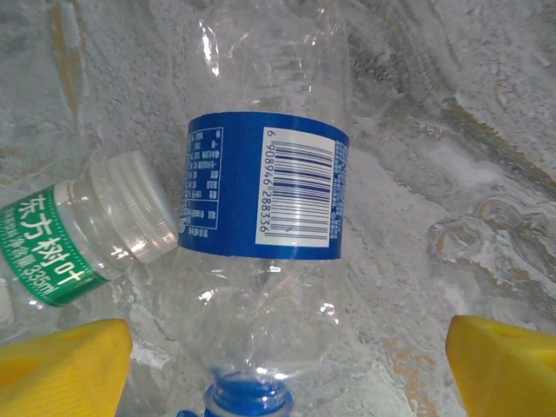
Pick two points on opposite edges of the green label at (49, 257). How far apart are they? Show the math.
True size ≈ 3.7 cm
Edges: (17, 201), (73, 298)
Size in the image = √((73 − 17)² + (298 − 201)²) = 112 px
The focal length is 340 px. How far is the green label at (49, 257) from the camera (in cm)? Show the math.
Depth = focal length × true size / size in the image = 340 × 3.7 / 112 = 11.2 cm
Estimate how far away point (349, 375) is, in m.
0.159
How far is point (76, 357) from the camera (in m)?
0.071
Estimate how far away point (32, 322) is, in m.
0.144
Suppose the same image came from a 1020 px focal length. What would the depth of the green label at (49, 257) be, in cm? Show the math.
Depth = focal length × true size / size in the image = 1020 × 3.7 / 112 = 33.7 cm
